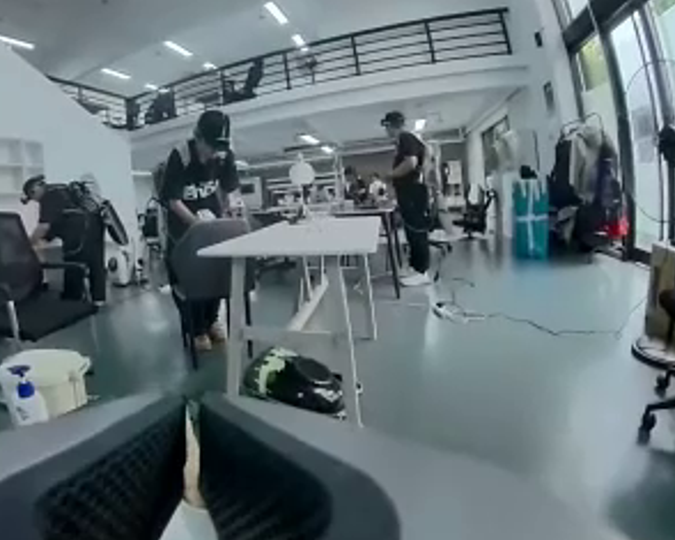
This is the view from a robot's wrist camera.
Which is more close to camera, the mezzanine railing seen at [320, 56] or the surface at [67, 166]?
The surface at [67, 166].
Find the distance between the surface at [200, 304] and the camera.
Approx. 206.6 centimeters.
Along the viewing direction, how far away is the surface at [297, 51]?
Approx. 573.0 centimeters.
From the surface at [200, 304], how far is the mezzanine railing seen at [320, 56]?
Approx. 552.8 centimeters.
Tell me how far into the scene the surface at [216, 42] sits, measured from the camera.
Approx. 619.7 centimeters.
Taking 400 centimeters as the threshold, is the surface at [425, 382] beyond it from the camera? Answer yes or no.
No.
